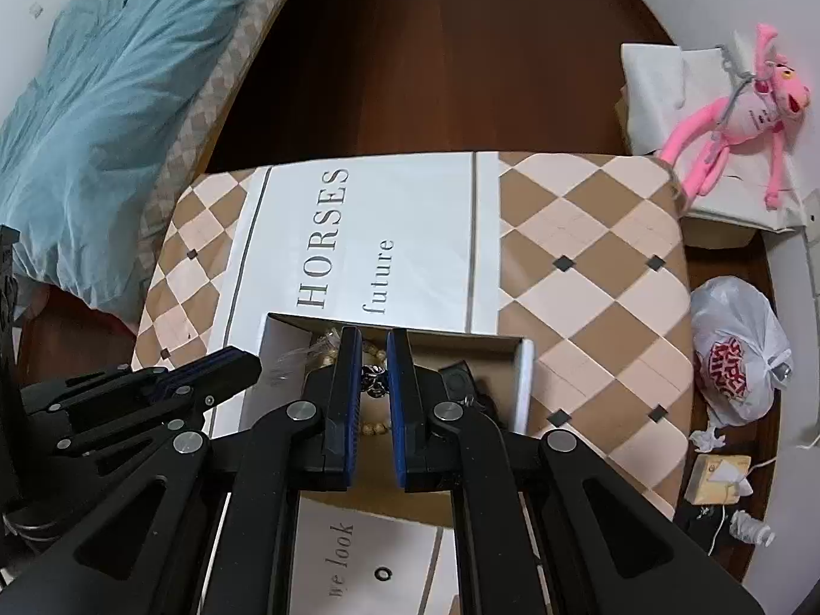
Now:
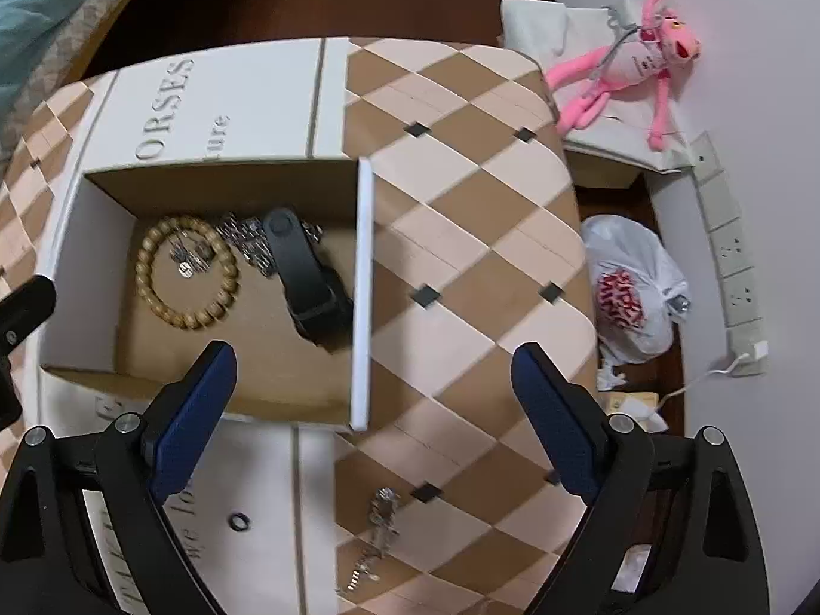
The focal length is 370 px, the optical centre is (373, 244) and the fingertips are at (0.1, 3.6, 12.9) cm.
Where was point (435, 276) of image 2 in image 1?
[569, 402]
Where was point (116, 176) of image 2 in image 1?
[304, 318]
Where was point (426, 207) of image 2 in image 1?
[567, 342]
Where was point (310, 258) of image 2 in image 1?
[477, 406]
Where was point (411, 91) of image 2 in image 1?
[558, 220]
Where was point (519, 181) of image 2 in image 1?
[646, 312]
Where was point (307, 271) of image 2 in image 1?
[476, 417]
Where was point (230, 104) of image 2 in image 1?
[392, 227]
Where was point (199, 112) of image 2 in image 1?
[362, 233]
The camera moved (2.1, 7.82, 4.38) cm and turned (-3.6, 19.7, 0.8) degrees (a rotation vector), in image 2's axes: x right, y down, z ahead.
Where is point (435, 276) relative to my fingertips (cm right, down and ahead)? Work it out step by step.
In image 1: (569, 402)
Lens distortion: too large to triangulate
Depth by eye ≈ 22.1 cm
Right of the camera = (x - centre x) * depth / focal length = (435 - 373) * 22.1 / 370 = 3.7 cm
Down from the camera = (y - centre y) * depth / focal length = (276 - 244) * 22.1 / 370 = 1.9 cm
From the fingertips = (right, down, depth) - fingertips = (3.7, 1.9, 22.1) - (0.1, 3.6, 12.9) = (3.6, -1.7, 9.2) cm
Between the fingers? no
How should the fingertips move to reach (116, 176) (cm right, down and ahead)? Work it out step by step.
In image 1: (304, 318)
Lens distortion: too large to triangulate
Depth by eye ≈ 17.6 cm
Right of the camera ≈ -15.1 cm
Down from the camera ≈ -4.0 cm
From the fingertips = (right, down, depth) - fingertips = (-15.1, -4.0, 17.6) - (0.1, 3.6, 12.9) = (-15.2, -7.6, 4.7) cm
Between the fingers? no
